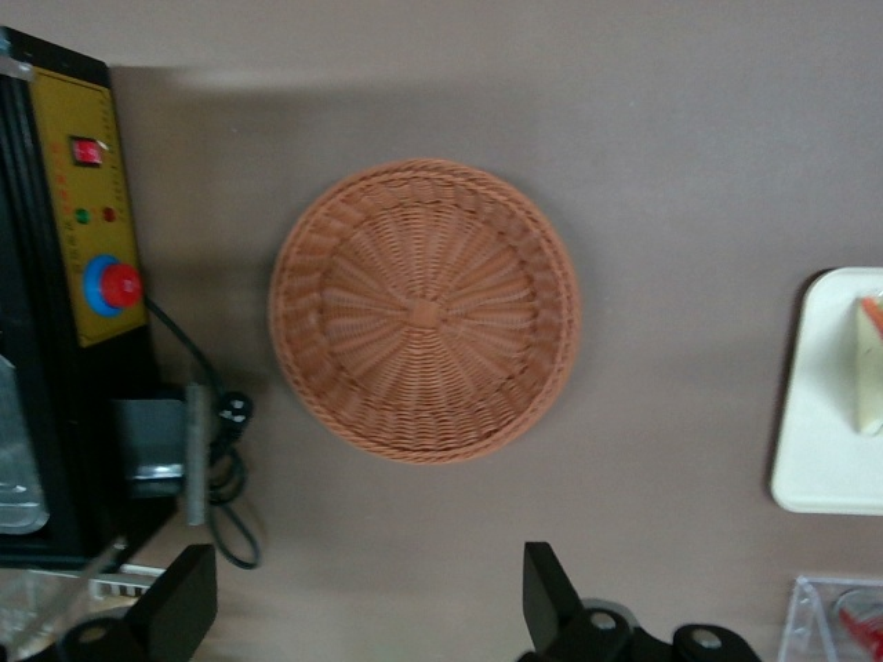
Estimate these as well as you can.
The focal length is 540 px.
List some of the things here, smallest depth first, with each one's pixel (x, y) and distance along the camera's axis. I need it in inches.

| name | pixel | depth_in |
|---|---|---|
| red object | [84, 151] | 18.3 |
| red object | [120, 286] | 19.4 |
| round wicker basket | [422, 311] | 21.2 |
| white plate | [824, 464] | 22.2 |
| clear plastic container | [816, 629] | 24.2 |

